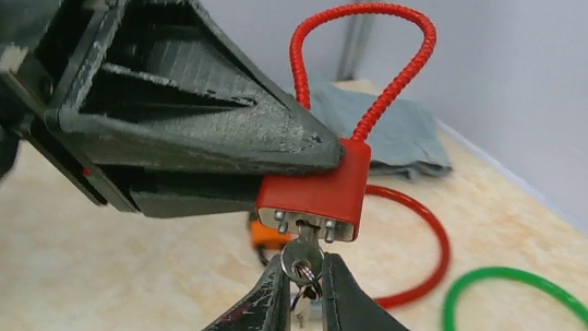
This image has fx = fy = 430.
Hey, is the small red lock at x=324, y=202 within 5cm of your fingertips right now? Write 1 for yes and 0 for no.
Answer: 1
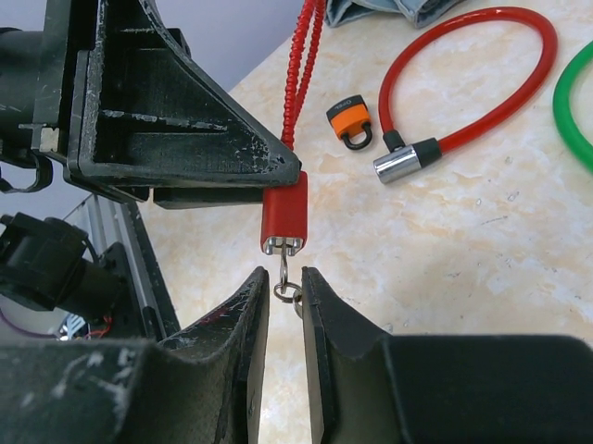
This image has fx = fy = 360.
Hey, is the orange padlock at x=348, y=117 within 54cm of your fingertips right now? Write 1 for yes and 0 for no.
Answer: 1
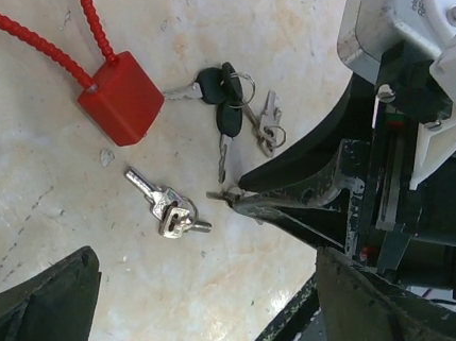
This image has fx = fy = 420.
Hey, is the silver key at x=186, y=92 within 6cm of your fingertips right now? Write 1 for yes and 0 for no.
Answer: 0
